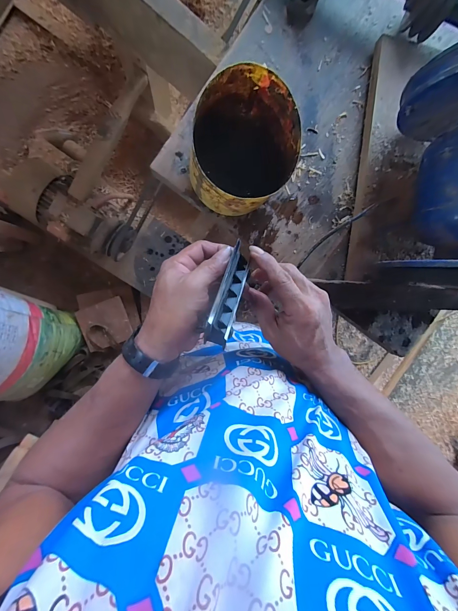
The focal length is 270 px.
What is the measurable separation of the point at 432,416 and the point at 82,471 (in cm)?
196.4

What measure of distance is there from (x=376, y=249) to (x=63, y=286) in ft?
4.38

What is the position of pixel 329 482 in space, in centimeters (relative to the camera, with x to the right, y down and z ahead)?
(8.7, 15.4, 23.4)

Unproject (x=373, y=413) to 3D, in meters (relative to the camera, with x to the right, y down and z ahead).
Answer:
(0.170, 0.127, 0.321)

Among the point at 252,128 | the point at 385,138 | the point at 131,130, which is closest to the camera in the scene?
the point at 252,128

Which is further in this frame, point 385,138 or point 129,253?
point 129,253

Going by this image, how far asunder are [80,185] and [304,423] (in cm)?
101.0

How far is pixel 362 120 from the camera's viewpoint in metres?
0.54

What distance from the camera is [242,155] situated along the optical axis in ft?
1.64

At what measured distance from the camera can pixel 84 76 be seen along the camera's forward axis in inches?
45.37

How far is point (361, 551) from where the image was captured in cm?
19.0

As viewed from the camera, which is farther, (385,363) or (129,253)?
(385,363)

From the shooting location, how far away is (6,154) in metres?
1.18

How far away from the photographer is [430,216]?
0.42 m

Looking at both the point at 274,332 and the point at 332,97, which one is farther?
the point at 332,97

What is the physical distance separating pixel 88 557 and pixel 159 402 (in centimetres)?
19.0

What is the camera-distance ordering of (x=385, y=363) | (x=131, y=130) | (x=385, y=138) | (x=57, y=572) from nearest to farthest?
(x=57, y=572)
(x=385, y=138)
(x=131, y=130)
(x=385, y=363)

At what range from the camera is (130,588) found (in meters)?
0.14

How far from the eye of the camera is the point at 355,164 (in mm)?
549

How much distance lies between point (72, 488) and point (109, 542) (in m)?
0.17

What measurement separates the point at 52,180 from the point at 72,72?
2.030ft

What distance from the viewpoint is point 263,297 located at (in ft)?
1.07

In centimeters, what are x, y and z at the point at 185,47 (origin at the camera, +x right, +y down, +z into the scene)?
(-9.1, -53.5, 55.3)
